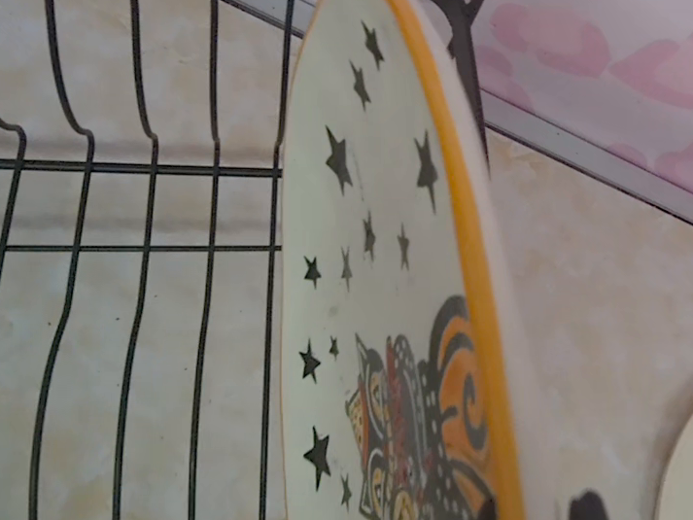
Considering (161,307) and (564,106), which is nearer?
(161,307)

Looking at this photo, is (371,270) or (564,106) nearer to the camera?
(371,270)

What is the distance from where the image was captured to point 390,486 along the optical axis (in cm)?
18.4

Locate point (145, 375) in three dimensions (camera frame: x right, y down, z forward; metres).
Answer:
(-0.082, 0.045, 0.337)

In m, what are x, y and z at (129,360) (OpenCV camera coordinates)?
(-0.084, 0.036, 0.319)

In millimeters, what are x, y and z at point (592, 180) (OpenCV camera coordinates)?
(157, -47, 396)

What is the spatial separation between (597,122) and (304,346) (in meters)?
0.263

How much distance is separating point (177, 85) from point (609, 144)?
10.65 inches

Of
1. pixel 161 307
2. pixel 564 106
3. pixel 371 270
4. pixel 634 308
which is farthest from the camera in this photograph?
pixel 564 106

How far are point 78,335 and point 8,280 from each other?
0.038 m

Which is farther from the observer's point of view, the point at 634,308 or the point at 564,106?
the point at 564,106

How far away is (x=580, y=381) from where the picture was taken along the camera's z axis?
1.174 ft

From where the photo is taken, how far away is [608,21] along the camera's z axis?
0.334 m

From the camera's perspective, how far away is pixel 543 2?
1.131ft

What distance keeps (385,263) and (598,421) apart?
0.235 metres

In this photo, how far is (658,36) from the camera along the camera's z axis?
0.327 metres

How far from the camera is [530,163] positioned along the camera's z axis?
394 mm

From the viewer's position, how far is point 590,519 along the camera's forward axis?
7.8 centimetres

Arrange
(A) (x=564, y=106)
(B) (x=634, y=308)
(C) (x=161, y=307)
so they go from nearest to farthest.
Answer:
(C) (x=161, y=307) → (B) (x=634, y=308) → (A) (x=564, y=106)

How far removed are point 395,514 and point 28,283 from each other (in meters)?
0.227

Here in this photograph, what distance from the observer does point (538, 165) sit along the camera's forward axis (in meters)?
0.394

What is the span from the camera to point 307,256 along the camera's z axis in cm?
24.7

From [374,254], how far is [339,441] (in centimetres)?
7.4
